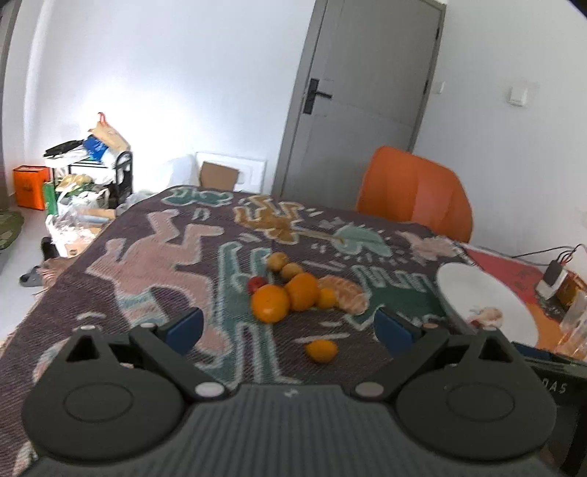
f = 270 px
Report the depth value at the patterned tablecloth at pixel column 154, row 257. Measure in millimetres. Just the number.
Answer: 319
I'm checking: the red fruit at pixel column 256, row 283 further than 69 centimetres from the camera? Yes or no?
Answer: No
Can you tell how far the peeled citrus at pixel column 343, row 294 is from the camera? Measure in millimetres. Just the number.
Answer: 322
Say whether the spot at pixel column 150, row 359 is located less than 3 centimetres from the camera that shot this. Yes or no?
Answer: No
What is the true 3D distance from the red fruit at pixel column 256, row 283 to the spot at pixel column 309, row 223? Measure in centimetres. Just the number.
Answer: 22.5
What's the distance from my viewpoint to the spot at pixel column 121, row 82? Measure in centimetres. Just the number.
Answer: 135.0
